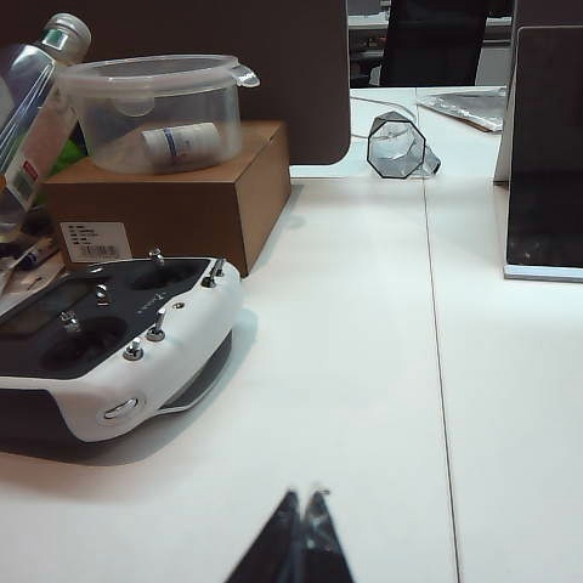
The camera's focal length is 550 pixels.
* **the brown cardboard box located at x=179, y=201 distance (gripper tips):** 41.0 centimetres
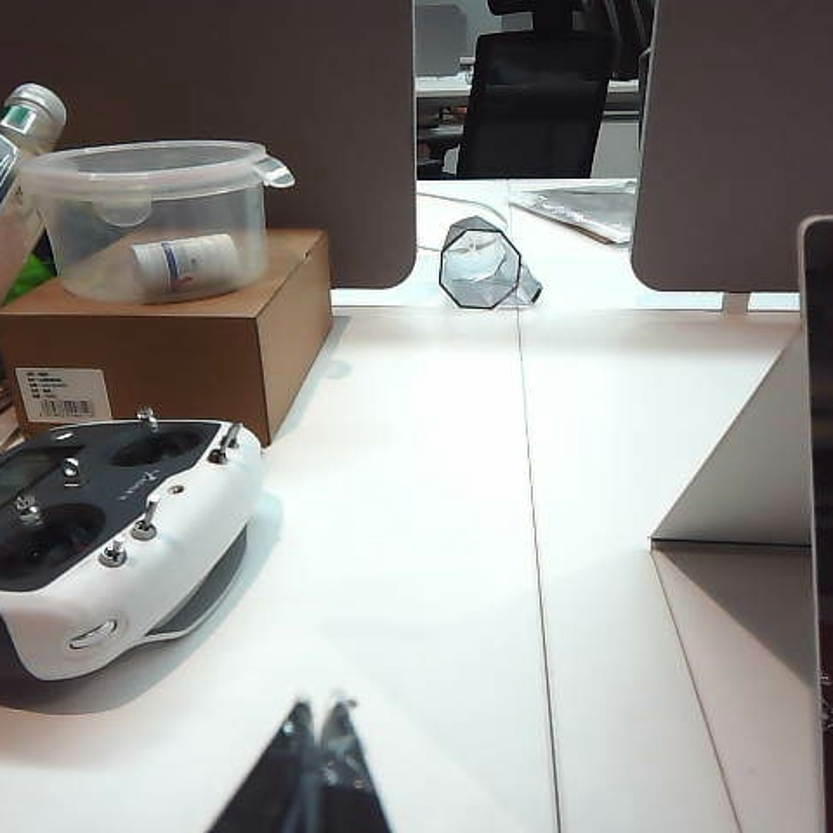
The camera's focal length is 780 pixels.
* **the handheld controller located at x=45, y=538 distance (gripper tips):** 26.8 centimetres
